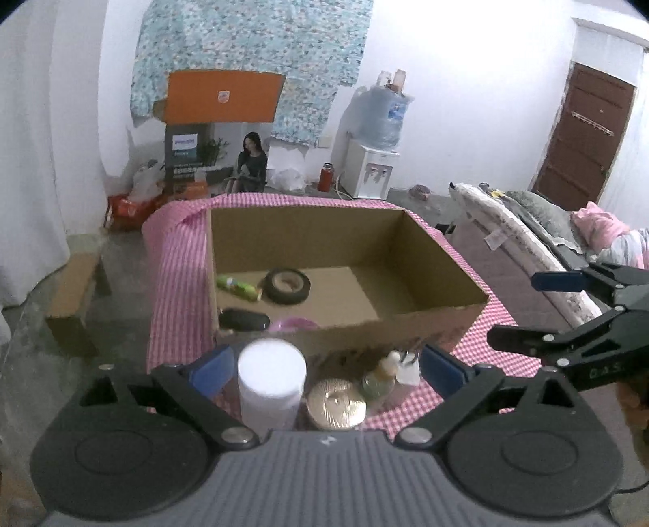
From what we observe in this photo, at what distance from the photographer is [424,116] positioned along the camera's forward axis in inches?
73.43

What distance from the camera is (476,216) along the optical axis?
0.825 meters

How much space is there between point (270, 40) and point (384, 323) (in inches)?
70.59

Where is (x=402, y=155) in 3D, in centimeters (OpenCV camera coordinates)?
(53.5, -88.6, 202.9)

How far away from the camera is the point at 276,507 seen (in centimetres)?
4.1

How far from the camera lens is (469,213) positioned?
0.846 metres

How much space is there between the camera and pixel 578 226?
35.06 inches

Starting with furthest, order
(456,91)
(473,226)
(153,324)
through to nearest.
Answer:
1. (456,91)
2. (473,226)
3. (153,324)

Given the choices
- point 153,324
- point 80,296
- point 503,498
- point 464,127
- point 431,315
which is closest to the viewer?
point 503,498

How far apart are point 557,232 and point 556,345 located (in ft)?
3.038

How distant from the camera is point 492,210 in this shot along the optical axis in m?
0.760

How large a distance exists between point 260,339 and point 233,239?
214 mm

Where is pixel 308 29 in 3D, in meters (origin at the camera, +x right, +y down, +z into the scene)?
(-0.115, -1.458, 1.333)

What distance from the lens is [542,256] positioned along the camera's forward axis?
0.626m

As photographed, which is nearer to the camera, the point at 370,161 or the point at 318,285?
the point at 318,285

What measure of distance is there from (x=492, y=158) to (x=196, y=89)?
2390mm

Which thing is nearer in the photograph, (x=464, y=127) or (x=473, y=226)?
(x=473, y=226)

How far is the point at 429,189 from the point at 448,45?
1154 millimetres

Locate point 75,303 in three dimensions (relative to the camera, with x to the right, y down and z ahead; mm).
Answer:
(-705, 69, 628)

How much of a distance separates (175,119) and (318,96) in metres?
1.031

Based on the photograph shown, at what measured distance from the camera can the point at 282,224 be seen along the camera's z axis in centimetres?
41.3

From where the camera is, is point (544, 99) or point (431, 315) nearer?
point (431, 315)

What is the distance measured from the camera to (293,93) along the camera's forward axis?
1.566 metres
